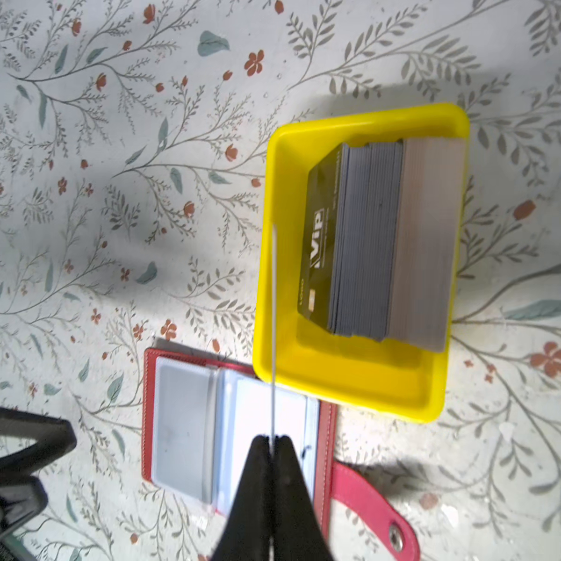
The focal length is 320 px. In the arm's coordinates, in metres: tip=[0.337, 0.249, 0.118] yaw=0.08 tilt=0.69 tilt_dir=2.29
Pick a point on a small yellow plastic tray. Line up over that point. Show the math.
Small yellow plastic tray: at (388, 377)
Going straight down, the gripper lands at: (339, 395)
Error right in the image: about 0.021 m
Error up in the image: about 0.006 m
Image right, in the arm's axes = (cos(yaw), sin(yaw)) = (cos(0.08), sin(0.08)) = (0.997, 0.080)
Image up, in the arm's axes = (-sin(yaw), cos(yaw)) = (-0.080, 0.997)
Move = error right * image right + error up * image up = 0.021 * (0.997, 0.080) + 0.006 * (-0.080, 0.997) = (0.020, 0.008) m
Target = tip + move = (0.337, 0.249) + (0.020, 0.008) = (0.357, 0.257) m
Distance to move = sqrt(0.020^2 + 0.008^2) = 0.022 m
Lined up to begin with (within 0.02 m)? 0.022 >= 0.02, so no
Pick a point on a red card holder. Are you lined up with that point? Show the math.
Red card holder: at (341, 484)
Going straight down, the gripper lands at: (339, 395)
Error right in the image: about -0.010 m
Error up in the image: about -0.059 m
Image right, in the arm's axes = (cos(yaw), sin(yaw)) = (cos(0.08), sin(0.08)) = (0.997, 0.080)
Image up, in the arm's axes = (-sin(yaw), cos(yaw)) = (-0.080, 0.997)
Move = error right * image right + error up * image up = -0.010 * (0.997, 0.080) + (-0.059) * (-0.080, 0.997) = (-0.005, -0.060) m
Target = tip + move = (0.337, 0.249) + (-0.005, -0.060) = (0.332, 0.189) m
Distance to move = sqrt((-0.005)^2 + (-0.060)^2) = 0.060 m
Lined up (within 0.02 m)? 0.060 >= 0.02, so no
